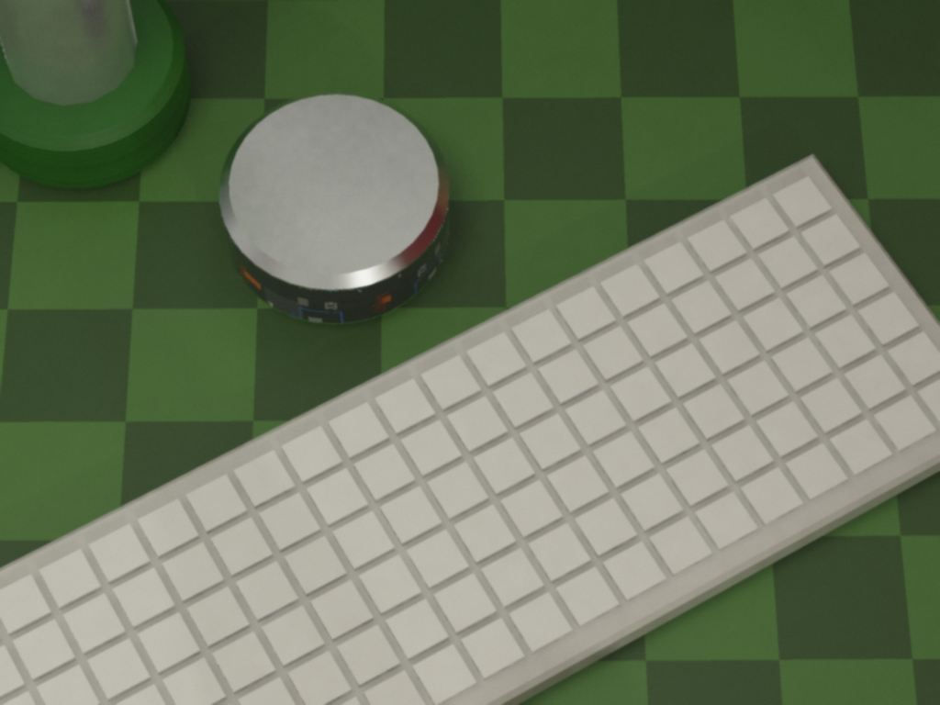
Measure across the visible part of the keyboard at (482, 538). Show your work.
Real span ≈ 13.1 cm
Edge pixels: (395, 367), (556, 682)
Apparent span = √((556 − 395)² + (682 − 367)²) = 354 px
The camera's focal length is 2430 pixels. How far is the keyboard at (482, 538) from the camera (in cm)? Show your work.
Depth = focal length × real span ÷ apparent span = 2430 × 13.1 ÷ 354 = 89.9 cm
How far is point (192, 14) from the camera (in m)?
0.968
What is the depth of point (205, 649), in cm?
83.2
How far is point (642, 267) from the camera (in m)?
0.901
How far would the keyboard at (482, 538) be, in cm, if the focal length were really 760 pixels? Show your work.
Depth = focal length × real span ÷ apparent span = 760 × 13.1 ÷ 354 = 28.1 cm
